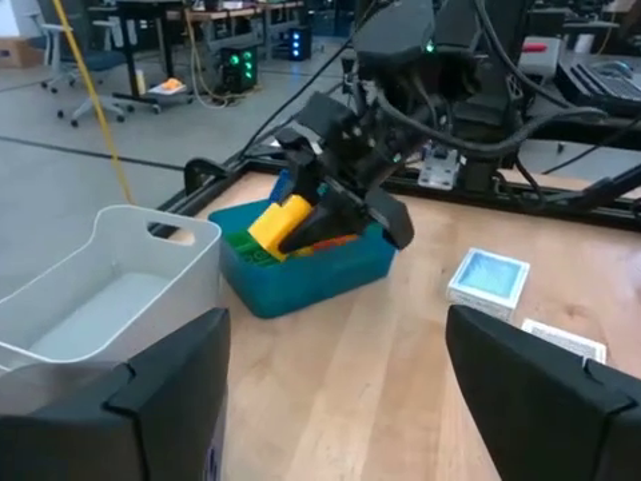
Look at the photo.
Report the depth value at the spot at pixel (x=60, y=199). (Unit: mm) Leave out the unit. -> 2554
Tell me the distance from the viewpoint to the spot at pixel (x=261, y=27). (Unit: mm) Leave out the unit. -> 5648
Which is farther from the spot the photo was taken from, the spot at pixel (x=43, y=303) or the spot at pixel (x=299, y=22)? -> spot at pixel (x=299, y=22)
